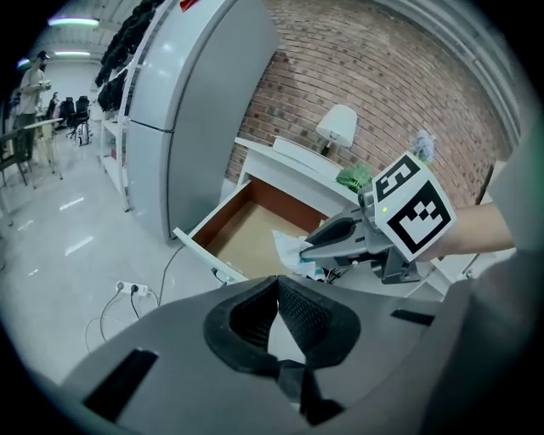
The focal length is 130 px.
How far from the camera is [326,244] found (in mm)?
167

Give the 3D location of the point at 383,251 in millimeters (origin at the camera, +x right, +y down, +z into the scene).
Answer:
(109, 35, 102)

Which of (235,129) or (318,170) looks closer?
(318,170)

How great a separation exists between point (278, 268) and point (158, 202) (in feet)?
2.110

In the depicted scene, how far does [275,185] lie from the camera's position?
380 millimetres

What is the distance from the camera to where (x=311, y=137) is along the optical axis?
2.450 feet

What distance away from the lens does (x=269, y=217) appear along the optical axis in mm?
491

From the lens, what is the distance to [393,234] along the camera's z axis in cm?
8.6

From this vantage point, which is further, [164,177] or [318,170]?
[164,177]

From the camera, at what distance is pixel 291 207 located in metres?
0.458

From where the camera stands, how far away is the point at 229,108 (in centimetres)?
59.1

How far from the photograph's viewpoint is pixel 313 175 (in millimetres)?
285

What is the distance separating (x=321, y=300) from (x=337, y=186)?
0.278 meters

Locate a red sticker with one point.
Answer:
(189,4)

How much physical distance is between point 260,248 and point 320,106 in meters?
0.908

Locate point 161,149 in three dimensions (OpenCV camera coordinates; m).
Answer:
(-0.459, -0.273, 0.392)

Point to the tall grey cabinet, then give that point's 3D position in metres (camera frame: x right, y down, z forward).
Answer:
[196,118], at (-0.358, -0.452, 0.458)

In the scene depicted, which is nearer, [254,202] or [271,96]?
[254,202]
